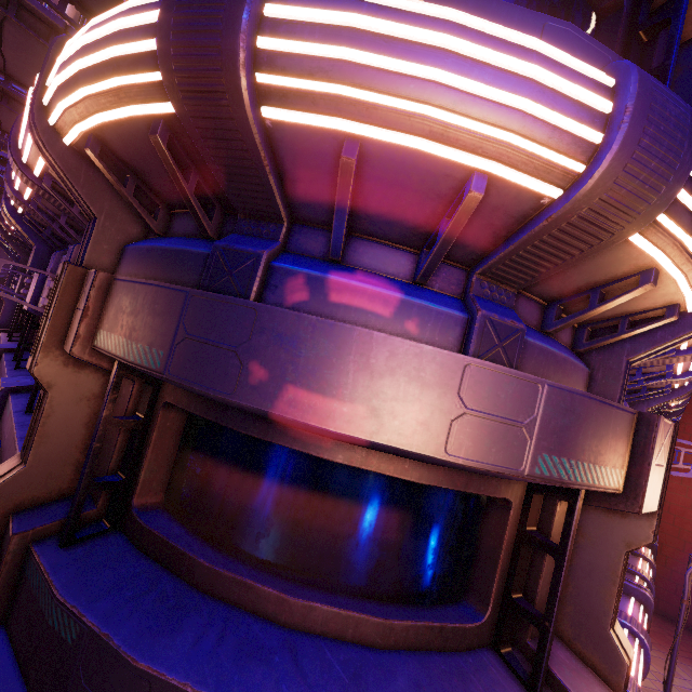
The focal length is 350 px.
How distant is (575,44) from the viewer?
2.33 metres

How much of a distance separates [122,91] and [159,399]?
7.75ft

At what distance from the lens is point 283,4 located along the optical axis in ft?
5.83

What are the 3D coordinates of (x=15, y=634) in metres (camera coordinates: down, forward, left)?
(2.23, 2.68, 2.56)

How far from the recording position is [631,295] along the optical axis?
2.59 m

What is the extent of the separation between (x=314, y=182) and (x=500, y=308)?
165 centimetres

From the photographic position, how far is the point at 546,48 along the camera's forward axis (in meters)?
1.75

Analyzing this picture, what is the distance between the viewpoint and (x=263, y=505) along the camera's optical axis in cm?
283

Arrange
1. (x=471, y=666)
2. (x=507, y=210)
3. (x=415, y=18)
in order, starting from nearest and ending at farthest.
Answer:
(x=415, y=18) → (x=507, y=210) → (x=471, y=666)

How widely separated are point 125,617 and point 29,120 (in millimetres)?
4081

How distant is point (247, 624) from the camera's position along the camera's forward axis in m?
2.48

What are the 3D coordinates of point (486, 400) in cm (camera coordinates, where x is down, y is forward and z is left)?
(34, 216, -87)

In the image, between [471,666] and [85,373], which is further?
[85,373]

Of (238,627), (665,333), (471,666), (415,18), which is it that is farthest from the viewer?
(665,333)

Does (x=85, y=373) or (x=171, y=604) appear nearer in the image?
(x=171, y=604)

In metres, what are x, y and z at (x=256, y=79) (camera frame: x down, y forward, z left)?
(-1.42, 1.84, 0.47)

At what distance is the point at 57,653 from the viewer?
7.75 feet

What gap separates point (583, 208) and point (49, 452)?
4.60 m

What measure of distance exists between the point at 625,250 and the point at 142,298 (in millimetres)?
3479

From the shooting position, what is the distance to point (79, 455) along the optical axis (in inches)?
133

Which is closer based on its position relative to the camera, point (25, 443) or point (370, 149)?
point (370, 149)

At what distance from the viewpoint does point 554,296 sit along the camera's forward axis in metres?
2.96

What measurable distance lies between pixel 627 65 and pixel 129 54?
9.18 ft
